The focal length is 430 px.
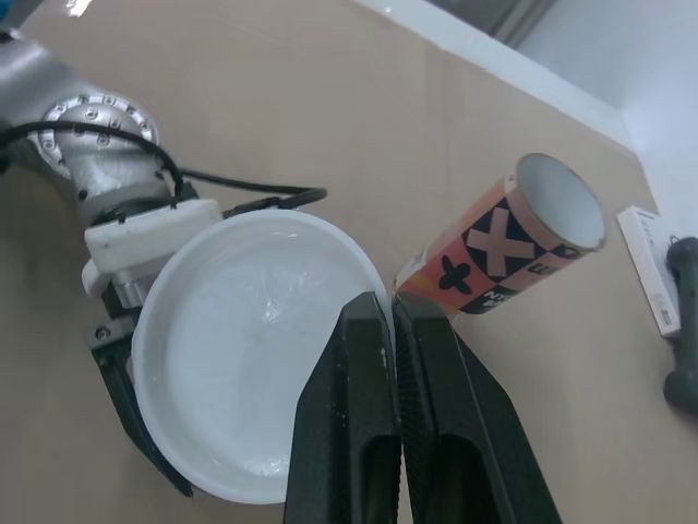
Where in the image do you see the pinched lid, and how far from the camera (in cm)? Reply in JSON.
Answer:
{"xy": [251, 394], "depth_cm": 11.4}

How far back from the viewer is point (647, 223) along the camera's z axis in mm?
565

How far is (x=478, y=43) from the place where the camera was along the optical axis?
0.644 meters

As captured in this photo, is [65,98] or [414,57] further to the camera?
[414,57]

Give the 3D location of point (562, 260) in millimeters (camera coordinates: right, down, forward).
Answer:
(122, -2, 242)

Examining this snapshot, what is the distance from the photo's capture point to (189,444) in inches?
4.24

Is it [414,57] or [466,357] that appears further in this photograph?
[414,57]

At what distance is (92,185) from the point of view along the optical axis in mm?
215

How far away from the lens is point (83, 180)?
216mm

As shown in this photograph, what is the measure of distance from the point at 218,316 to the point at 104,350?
96 mm

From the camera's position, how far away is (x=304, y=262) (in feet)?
0.380

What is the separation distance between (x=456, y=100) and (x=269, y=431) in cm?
51.6

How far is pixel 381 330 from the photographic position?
3.01 inches

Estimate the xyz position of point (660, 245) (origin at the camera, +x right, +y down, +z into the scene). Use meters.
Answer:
(0.412, -0.025, 0.554)

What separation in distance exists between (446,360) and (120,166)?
214mm

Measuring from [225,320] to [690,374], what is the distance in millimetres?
505

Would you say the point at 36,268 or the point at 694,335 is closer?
the point at 36,268

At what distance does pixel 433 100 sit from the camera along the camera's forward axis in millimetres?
513
